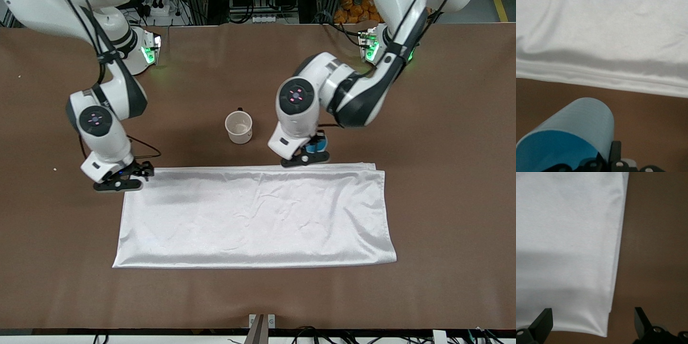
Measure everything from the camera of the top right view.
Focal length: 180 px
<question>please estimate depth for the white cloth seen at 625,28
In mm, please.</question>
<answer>301</answer>
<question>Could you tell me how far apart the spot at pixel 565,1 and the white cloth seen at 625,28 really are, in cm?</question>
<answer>11.6</answer>
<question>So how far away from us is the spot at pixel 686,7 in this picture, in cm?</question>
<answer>26.7</answer>
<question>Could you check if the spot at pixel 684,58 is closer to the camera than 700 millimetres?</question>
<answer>yes</answer>
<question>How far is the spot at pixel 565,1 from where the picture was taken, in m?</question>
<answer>0.321</answer>
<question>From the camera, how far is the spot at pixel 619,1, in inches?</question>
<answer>11.6</answer>
